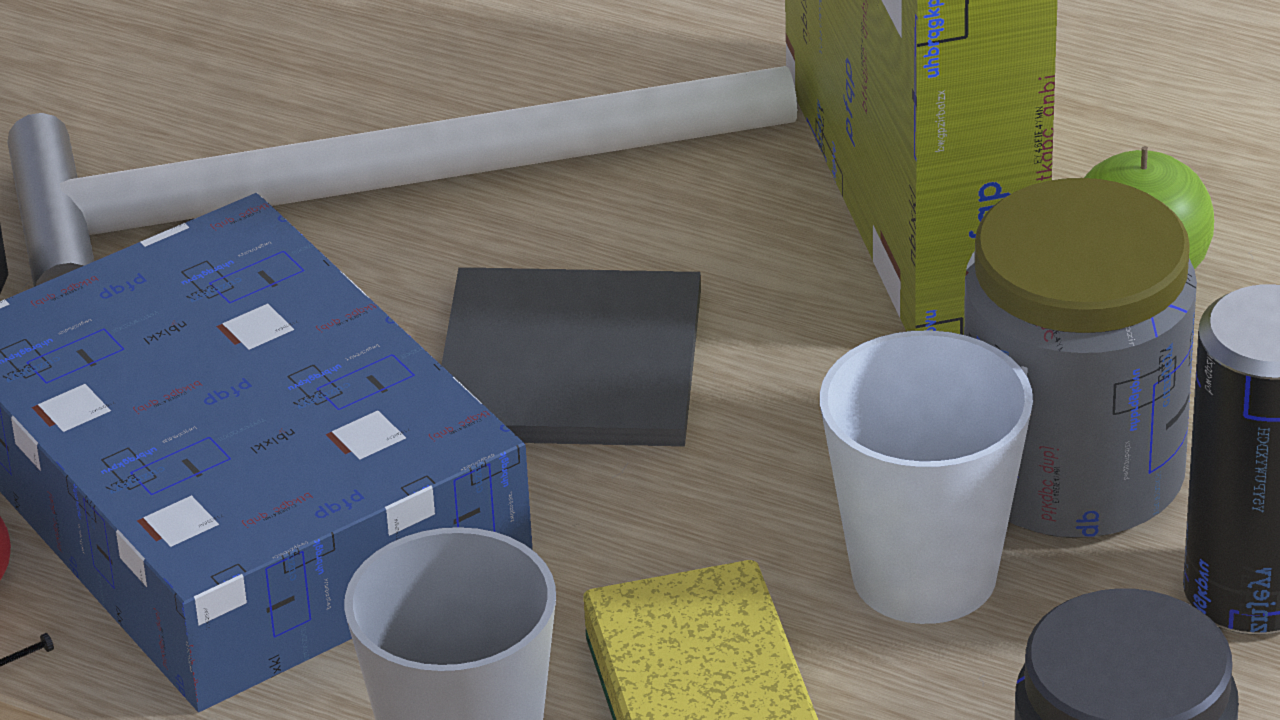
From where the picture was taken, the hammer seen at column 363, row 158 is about 1.85 meters away.
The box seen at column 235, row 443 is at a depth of 1.65 meters.
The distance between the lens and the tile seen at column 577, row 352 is 1.76 meters.
